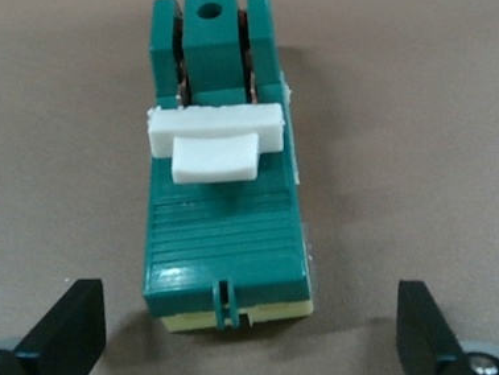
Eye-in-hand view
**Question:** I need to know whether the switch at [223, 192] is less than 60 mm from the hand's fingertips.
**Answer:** Yes.

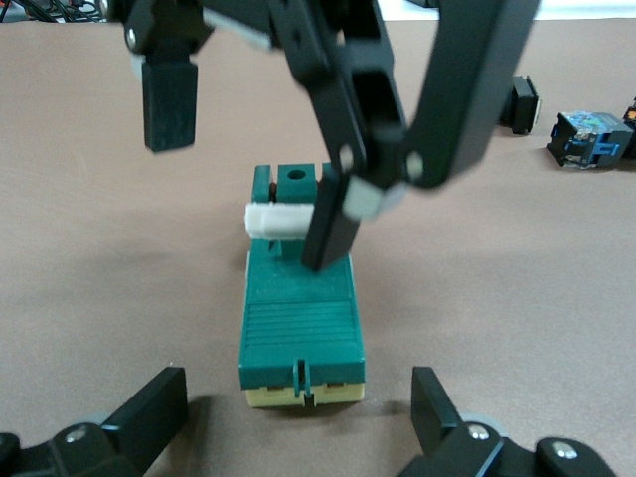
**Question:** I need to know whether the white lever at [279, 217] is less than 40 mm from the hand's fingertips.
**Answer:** No.

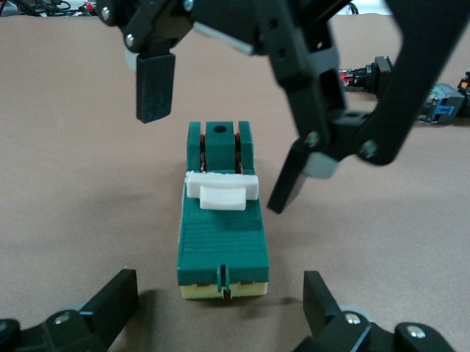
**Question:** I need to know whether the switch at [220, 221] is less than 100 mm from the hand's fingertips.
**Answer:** Yes.

